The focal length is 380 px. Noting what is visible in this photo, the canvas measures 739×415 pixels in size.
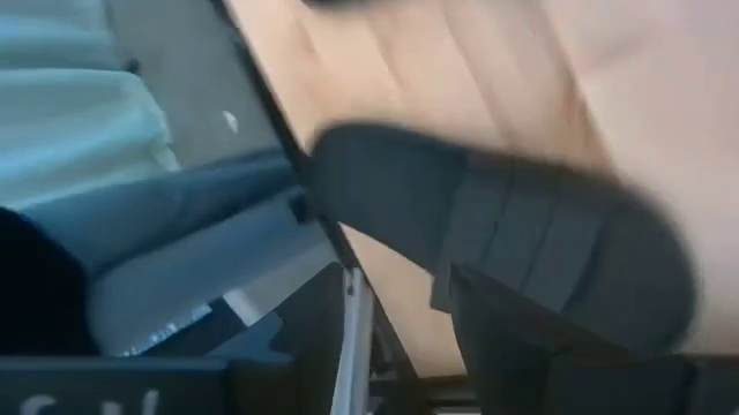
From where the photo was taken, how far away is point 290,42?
283 mm

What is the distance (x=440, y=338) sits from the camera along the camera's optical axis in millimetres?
288

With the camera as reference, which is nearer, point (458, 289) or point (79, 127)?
point (458, 289)

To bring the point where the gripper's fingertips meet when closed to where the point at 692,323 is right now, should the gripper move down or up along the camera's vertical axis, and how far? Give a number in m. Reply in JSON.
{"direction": "down", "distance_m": 0.040}

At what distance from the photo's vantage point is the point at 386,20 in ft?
0.776

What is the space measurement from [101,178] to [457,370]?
1.894 meters

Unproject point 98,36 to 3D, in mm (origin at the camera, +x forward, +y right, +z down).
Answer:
(1863, -1345, -877)

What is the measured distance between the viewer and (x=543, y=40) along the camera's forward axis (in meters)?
0.192

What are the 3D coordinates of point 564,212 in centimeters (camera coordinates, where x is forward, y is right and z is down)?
(19.2, 10.2, 0.1)

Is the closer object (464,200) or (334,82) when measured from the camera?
(464,200)

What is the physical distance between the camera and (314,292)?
0.083 metres

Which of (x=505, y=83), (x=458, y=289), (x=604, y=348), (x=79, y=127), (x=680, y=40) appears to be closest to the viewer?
(x=604, y=348)

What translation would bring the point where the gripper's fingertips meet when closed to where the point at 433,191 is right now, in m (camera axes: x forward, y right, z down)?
(0.121, 0.031, -0.030)

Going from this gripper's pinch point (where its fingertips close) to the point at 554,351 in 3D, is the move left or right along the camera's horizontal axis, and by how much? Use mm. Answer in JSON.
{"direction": "right", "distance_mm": 19}

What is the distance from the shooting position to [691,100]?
0.168m

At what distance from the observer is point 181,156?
1892 millimetres

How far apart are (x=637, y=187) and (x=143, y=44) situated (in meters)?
2.150

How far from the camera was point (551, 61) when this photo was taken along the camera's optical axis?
19.3cm

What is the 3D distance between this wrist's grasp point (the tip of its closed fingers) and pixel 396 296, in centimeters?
19.8

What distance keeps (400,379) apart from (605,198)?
0.215 m

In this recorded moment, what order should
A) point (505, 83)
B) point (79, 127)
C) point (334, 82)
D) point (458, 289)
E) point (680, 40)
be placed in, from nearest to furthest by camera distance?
point (458, 289) < point (680, 40) < point (505, 83) < point (334, 82) < point (79, 127)

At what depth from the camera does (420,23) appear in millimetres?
225

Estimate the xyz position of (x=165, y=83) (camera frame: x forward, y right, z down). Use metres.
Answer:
(1.781, -0.961, -0.609)

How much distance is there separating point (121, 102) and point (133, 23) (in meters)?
0.377

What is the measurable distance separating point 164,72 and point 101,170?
53.9 cm

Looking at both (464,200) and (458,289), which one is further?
(464,200)

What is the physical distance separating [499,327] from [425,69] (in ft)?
0.637
